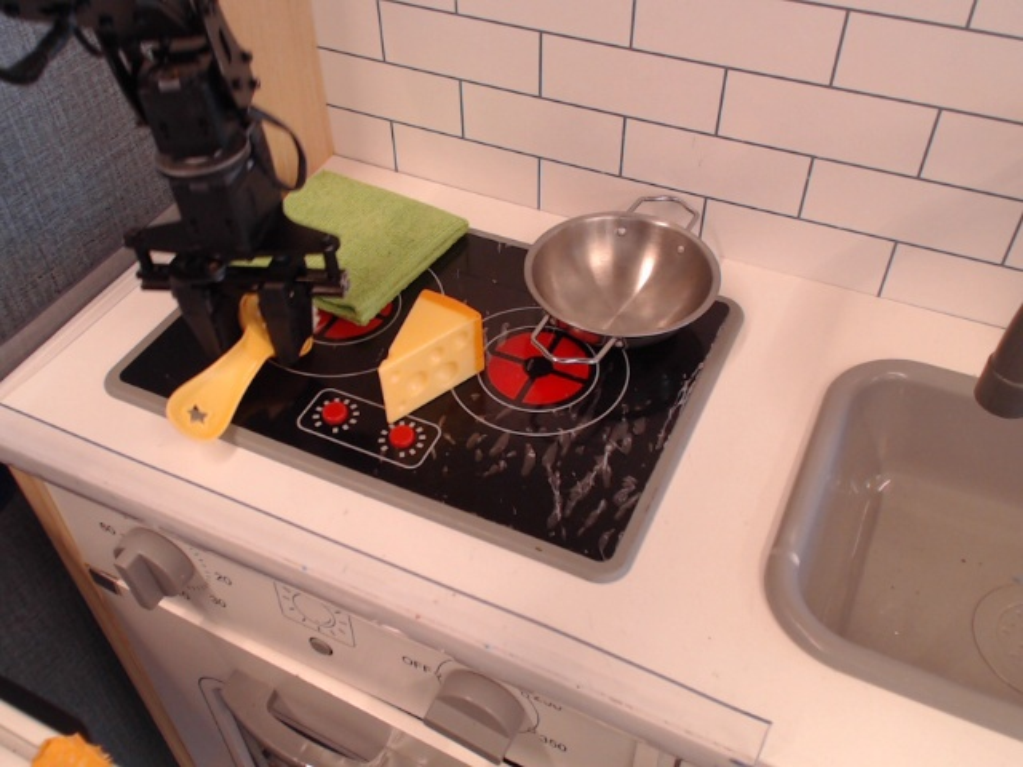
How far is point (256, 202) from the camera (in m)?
0.435
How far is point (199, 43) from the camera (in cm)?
41.0
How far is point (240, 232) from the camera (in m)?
0.426
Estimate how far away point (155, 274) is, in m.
0.458
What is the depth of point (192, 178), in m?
0.400
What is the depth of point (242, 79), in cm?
40.6
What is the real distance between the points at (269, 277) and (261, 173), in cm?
4.7
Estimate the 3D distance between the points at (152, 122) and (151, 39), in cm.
3.5
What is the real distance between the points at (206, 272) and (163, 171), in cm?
6.4
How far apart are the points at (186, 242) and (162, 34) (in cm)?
10.4
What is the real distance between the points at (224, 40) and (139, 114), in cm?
4.7
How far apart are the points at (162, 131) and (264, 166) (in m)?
0.055
